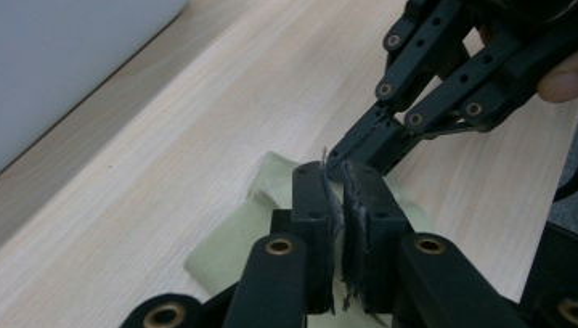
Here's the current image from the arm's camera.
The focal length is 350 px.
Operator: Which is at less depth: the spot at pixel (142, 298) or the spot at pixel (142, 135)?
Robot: the spot at pixel (142, 298)
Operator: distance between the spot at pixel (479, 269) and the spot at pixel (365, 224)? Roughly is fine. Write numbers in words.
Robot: five inches
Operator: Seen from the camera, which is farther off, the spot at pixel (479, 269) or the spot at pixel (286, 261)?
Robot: the spot at pixel (479, 269)
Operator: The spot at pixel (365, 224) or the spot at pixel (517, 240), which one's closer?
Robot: the spot at pixel (365, 224)
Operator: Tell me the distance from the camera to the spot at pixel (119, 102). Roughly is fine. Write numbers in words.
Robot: eight inches
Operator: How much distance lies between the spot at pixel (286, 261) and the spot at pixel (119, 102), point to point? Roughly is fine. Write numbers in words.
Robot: seven inches
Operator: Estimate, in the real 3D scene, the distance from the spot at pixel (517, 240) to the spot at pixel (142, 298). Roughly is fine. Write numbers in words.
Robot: seven inches
